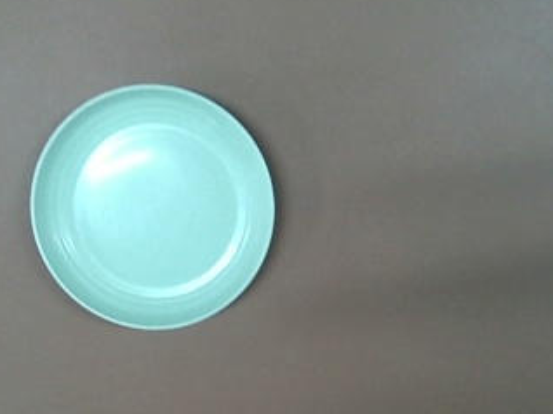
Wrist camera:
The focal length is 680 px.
Not the length, the width: how wide is the blue plate? [inches] Just the number.
7.8

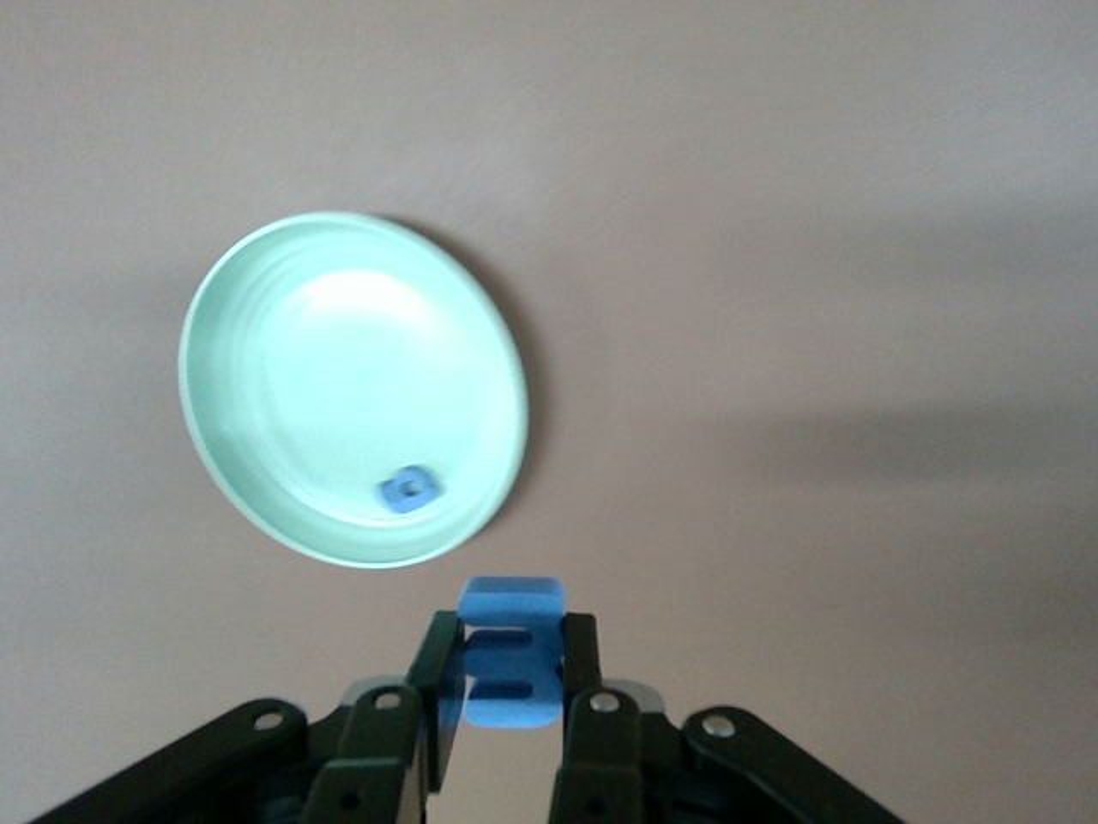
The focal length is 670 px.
Not the length, the width: how wide is the green plate? [inches] Just the number.
7.8

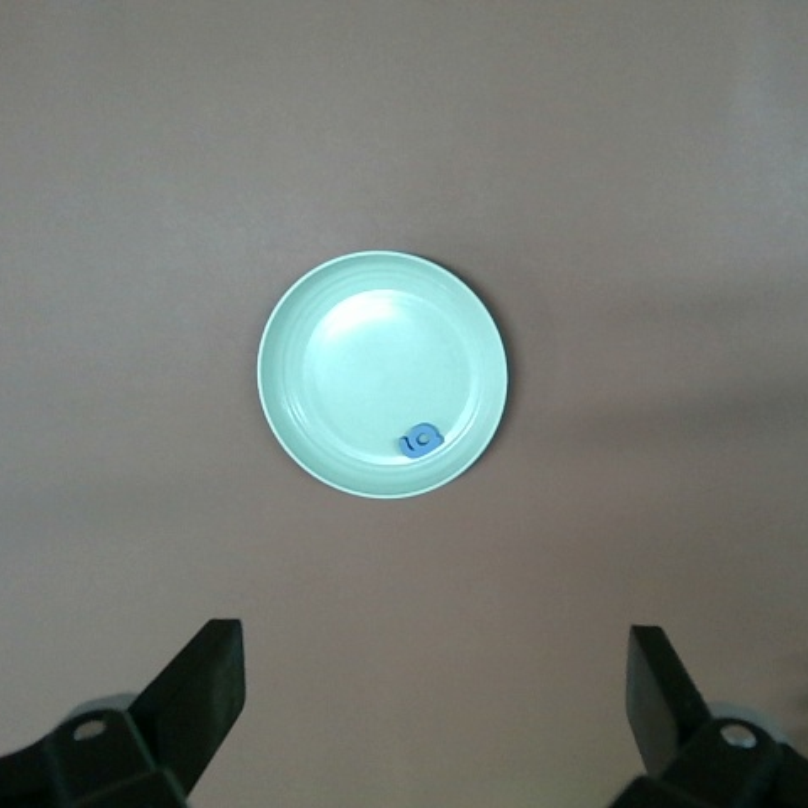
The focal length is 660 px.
Not the length, the width: how wide is the pale green plate? [inches] Just the number.
7.8

